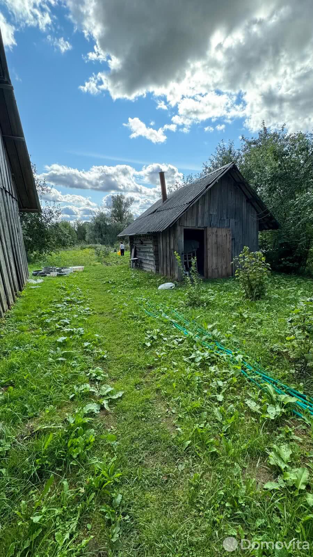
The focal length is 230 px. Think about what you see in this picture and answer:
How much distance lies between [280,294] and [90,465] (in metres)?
6.60

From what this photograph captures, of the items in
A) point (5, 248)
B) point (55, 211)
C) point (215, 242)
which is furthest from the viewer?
point (55, 211)

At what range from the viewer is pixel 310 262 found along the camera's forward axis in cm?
1180

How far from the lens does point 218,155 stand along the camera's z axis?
2581 centimetres

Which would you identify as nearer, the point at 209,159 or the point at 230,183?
the point at 230,183

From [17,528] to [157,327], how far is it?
3643 mm

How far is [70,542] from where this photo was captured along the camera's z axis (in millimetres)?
1574

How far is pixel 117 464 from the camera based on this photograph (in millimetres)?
2139

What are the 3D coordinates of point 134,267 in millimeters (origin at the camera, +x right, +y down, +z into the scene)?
(-1545, -742, 15750)

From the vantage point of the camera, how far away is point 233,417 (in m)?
2.47

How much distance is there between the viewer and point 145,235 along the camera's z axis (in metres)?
13.6

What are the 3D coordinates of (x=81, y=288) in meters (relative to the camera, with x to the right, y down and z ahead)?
(-3.20, 0.41, 9.66)

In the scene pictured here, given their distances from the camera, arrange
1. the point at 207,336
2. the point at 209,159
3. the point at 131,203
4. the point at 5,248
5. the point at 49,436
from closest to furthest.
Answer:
1. the point at 49,436
2. the point at 207,336
3. the point at 5,248
4. the point at 209,159
5. the point at 131,203

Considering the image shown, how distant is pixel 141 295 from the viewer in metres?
7.96

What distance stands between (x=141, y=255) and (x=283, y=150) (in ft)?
31.7

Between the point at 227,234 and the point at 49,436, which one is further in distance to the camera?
the point at 227,234

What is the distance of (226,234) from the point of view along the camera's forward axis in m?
10.9

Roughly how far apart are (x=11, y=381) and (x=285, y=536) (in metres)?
3.36

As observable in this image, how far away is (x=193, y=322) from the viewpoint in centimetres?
497

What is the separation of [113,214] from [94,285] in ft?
113

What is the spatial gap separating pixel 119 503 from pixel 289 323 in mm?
3190

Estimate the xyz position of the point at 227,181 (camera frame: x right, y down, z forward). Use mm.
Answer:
(3346, -4596, 10641)

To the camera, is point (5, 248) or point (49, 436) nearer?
point (49, 436)
